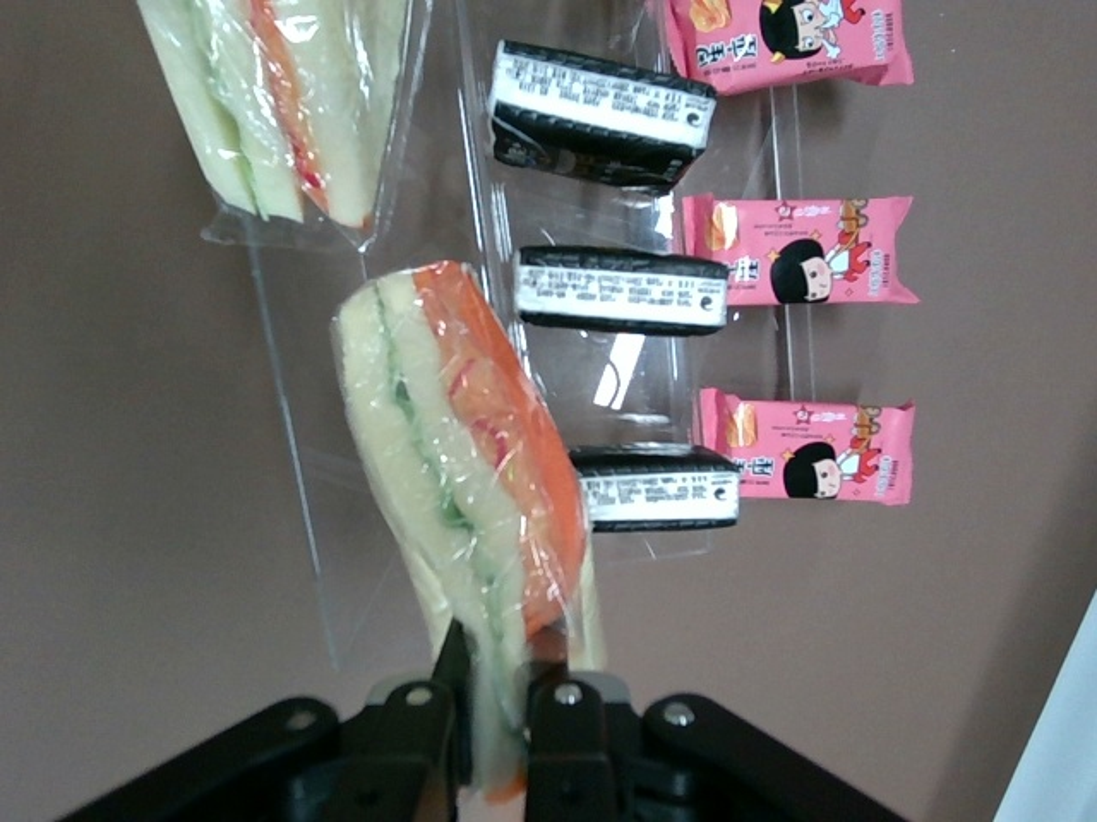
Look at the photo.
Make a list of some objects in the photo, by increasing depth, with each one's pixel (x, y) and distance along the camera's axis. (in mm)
1. pink snack packet: [736, 47]; 288 mm
2. pink snack packet: [777, 252]; 304 mm
3. pink snack packet: [849, 452]; 322 mm
4. clear plastic tray: [451, 199]; 349 mm

